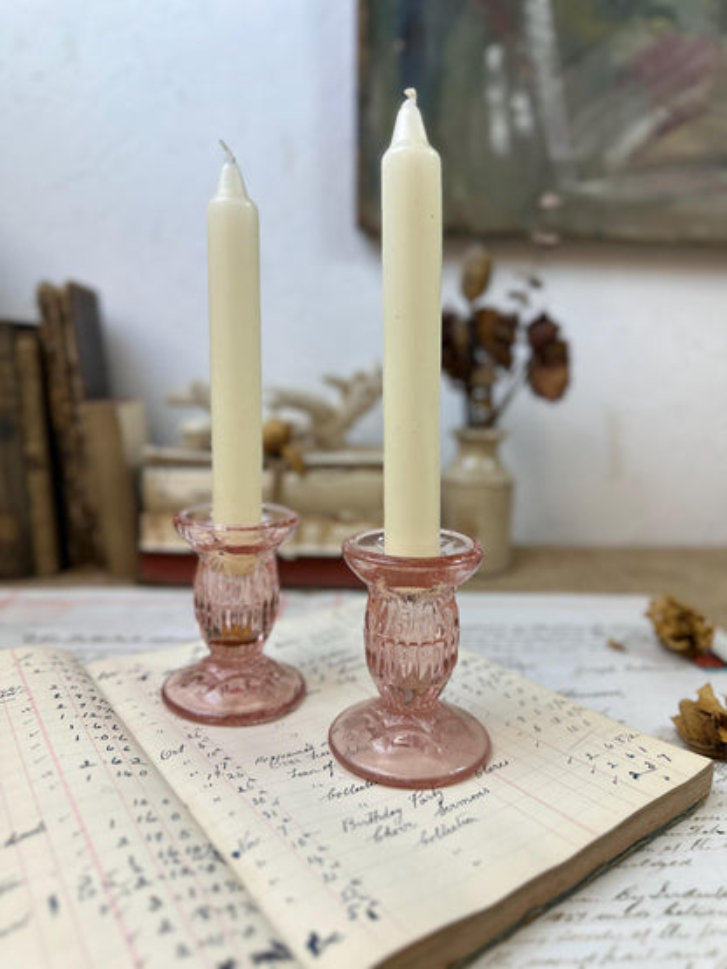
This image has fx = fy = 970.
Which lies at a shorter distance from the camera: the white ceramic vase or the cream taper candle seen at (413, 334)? The cream taper candle, by the look of it.
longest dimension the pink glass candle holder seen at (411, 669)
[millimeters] Best guess, 88mm.
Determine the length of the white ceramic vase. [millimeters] 107mm, roughly.
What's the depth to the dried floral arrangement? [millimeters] Close to 682mm.
